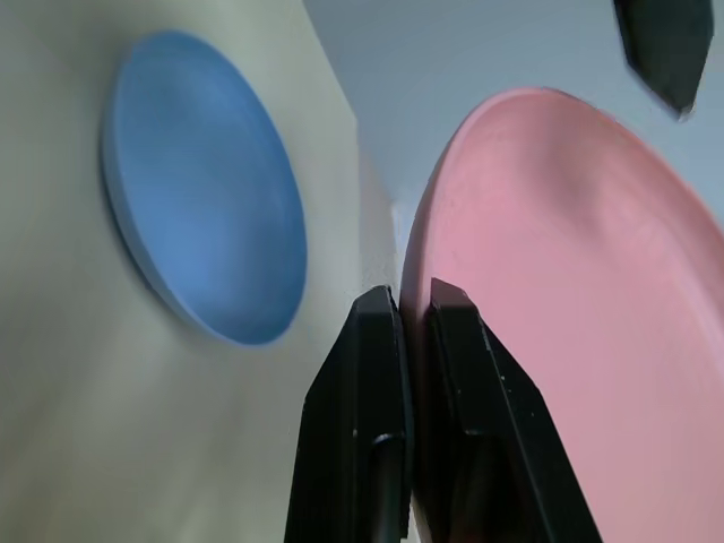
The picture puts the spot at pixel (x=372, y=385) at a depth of 0.064 meters.
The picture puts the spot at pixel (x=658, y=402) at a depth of 0.167 meters.
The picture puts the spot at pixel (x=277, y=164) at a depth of 0.359 meters.
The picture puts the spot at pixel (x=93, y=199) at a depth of 0.201 meters.
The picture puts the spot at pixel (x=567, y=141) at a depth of 0.168 meters.
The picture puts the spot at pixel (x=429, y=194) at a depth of 0.094 meters.
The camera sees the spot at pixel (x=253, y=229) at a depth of 0.333 meters.
